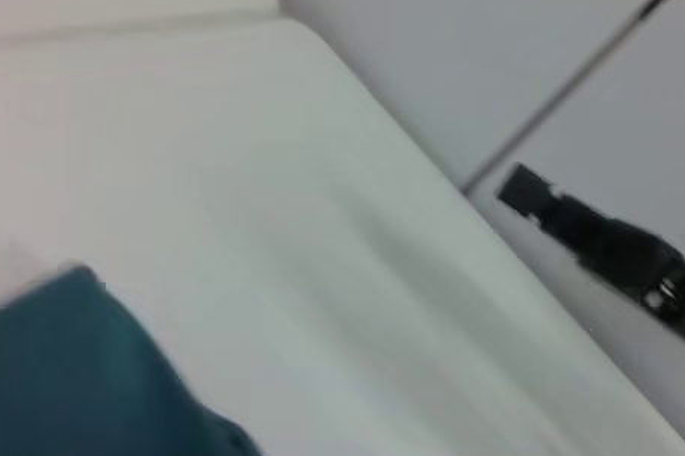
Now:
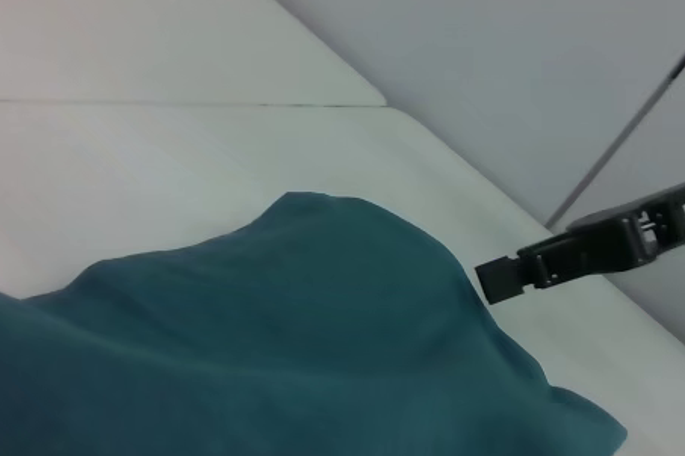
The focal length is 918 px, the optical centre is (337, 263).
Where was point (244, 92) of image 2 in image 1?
[33, 17]
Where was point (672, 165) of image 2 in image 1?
[618, 135]
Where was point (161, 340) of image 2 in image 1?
out of view
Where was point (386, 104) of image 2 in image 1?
[279, 9]
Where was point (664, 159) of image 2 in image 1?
[610, 126]
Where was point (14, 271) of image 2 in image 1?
out of view
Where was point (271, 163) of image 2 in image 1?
[40, 150]
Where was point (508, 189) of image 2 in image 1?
[418, 135]
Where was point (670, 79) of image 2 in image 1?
[636, 19]
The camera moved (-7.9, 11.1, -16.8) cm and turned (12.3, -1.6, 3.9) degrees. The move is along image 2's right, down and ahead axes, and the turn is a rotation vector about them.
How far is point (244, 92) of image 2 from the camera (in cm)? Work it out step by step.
Same point in image 1: (33, 17)
Lens distortion: small
Corrected for the turn = (33, 17) rotated by (-12.3, 1.6, -3.9) degrees = (61, 240)
Disparity in x = 61 − 244 = -183 px
Pixels from centre = 61 − 337 = -276 px
Depth = (focal length × move right − pixels from centre × move ahead) / disparity = (918 × (-7.9) − (-276) × (-16.8)) / (-183) = (-7252.2 − 4636.8) / (-183) = -11889 / (-183) = 65.0 cm
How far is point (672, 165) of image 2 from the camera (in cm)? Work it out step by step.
Same point in image 1: (618, 135)
Lens distortion: small
Corrected for the turn = (618, 135) rotated by (-12.3, 1.6, -3.9) degrees = (641, 313)
Disparity in y = 313 − 165 = 148 px
Pixels from centre = 313 − 263 = 50 px
Depth = (focal length × move down − pixels from centre × move ahead) / disparity = (918 × 11.1 − 50 × (-16.8)) / 148 = (10189.8 − (-840)) / 148 = 11029.8 / 148 = 74.5 cm
